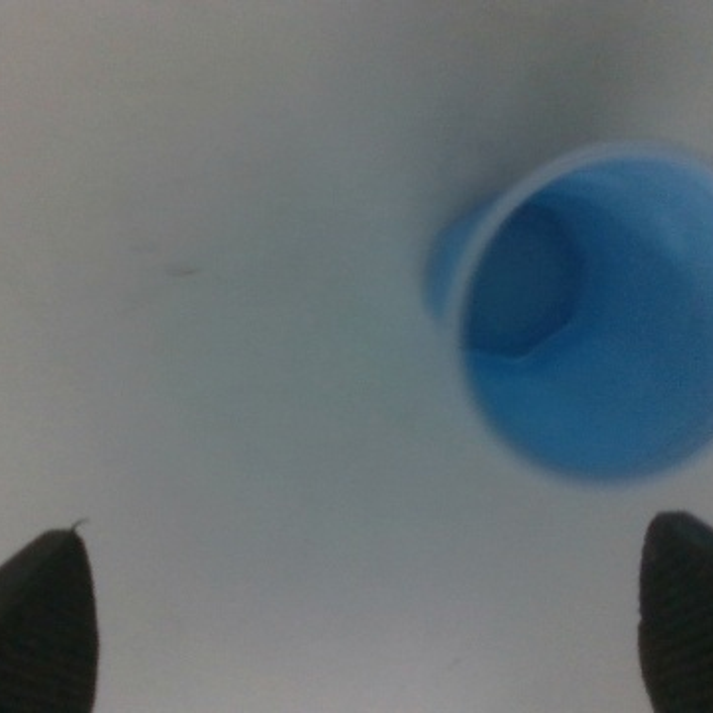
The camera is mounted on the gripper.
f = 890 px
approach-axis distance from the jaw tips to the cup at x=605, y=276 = 13.4 centimetres
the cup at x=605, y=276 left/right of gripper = right
